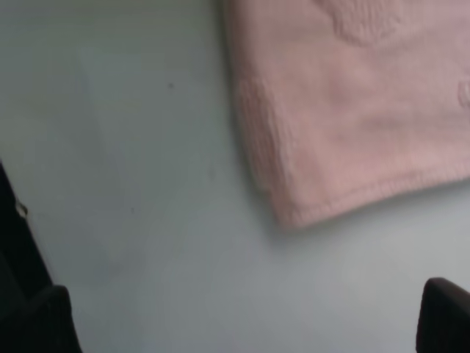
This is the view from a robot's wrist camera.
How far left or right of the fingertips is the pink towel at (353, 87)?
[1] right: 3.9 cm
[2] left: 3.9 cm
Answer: 1
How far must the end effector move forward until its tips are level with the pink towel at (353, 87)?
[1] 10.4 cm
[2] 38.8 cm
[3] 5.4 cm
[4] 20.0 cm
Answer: 3
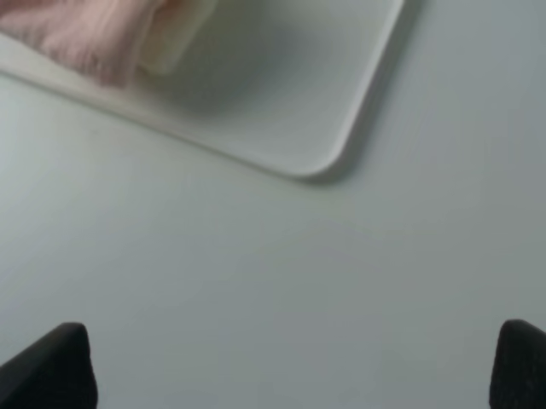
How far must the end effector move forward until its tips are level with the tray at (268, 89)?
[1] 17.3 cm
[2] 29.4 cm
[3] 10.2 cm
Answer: 2
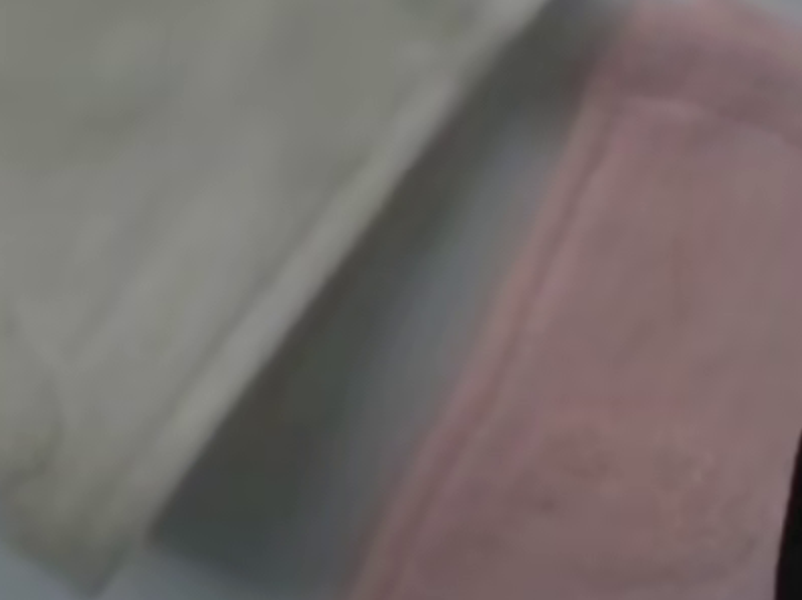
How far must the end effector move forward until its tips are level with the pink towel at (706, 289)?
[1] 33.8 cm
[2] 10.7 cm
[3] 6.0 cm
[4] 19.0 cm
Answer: 3
